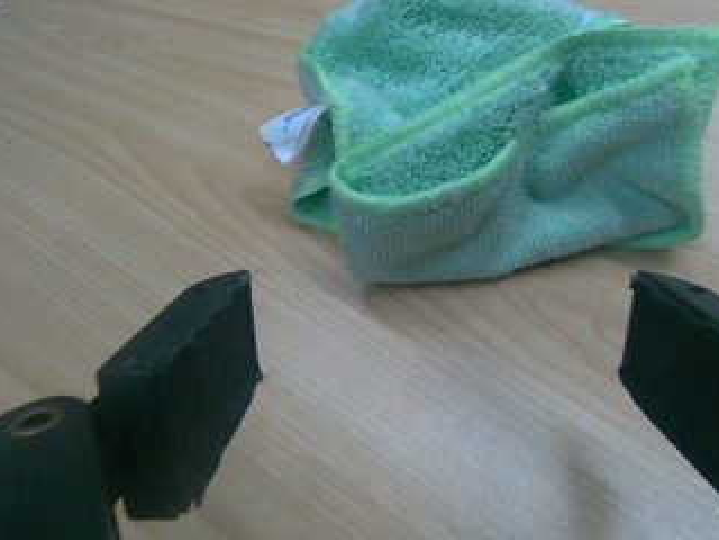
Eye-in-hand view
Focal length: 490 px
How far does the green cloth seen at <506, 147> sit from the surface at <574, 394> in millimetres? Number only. 73
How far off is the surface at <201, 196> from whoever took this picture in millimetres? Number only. 214
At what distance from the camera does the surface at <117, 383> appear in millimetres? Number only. 64
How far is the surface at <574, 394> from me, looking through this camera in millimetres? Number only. 134
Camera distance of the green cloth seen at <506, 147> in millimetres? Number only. 139
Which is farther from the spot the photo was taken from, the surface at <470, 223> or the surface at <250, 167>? surface at <250, 167>
